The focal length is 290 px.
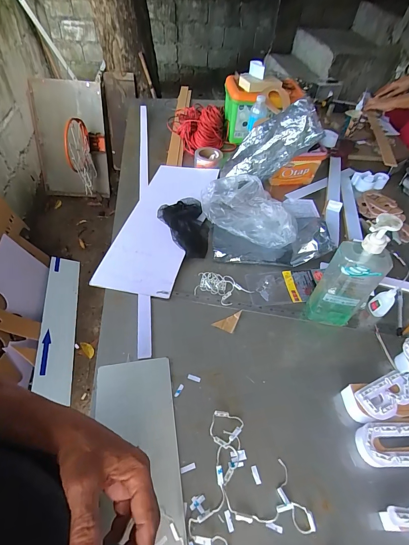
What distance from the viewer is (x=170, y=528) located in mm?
396

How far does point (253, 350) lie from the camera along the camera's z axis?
0.615 meters

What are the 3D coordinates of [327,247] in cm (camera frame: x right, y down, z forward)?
(31.8, -6.4, 74.4)

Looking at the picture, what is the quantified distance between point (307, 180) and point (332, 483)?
0.891 meters

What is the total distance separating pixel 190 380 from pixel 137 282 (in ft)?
0.885

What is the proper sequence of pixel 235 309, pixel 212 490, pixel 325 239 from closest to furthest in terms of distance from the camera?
pixel 212 490 → pixel 235 309 → pixel 325 239

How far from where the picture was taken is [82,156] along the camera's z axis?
1.764 meters

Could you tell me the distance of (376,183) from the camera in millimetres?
1040

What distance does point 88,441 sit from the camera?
282 mm

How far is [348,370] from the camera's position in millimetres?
608

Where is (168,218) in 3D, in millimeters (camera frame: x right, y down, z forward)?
(-102, -153, 817)

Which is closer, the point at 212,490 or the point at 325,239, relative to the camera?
the point at 212,490

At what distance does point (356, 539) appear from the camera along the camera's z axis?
1.416 ft

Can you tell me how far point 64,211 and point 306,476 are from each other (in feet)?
6.778

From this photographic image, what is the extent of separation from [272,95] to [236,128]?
0.169 meters

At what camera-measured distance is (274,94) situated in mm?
1062

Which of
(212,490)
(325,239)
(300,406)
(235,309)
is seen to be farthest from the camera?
(325,239)

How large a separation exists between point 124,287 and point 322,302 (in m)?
0.456

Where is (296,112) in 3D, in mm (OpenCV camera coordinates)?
(250, -437, 786)

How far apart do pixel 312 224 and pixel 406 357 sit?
16.03 inches

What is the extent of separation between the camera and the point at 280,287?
2.366ft

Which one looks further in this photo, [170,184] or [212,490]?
[170,184]

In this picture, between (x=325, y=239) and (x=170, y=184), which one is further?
(x=170, y=184)
